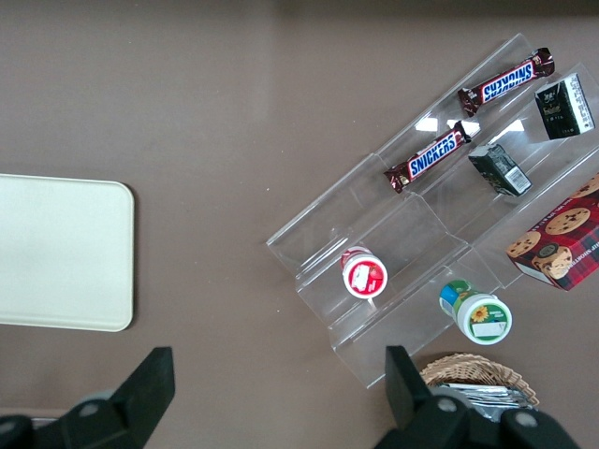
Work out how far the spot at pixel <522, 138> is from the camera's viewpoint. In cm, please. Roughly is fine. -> It's about 58 cm away.
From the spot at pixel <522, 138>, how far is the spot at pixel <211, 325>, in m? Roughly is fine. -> Looks like 0.58 m.
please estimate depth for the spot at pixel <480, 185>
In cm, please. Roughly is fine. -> The depth is 59 cm.
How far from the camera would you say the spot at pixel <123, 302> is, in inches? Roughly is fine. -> Somewhere near 25 in.
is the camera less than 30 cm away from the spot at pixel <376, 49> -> Nope.
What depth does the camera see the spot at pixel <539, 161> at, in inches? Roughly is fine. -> It's about 23 in away.
